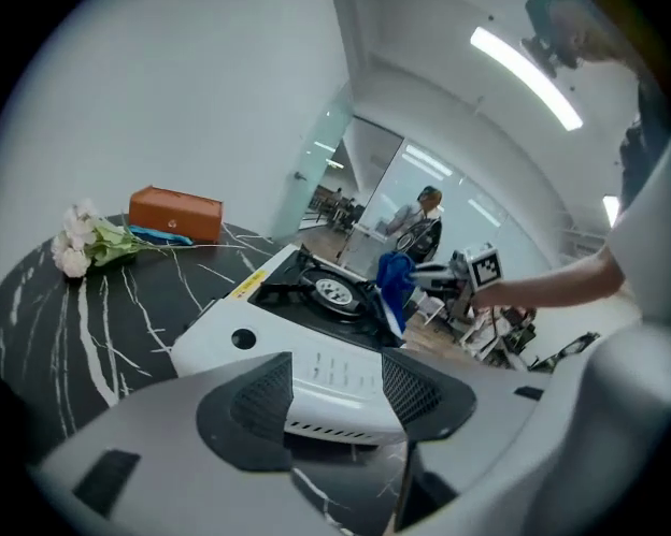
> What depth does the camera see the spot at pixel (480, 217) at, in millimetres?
2094
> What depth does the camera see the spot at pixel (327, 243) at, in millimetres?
3613
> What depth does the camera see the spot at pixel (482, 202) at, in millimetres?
1998
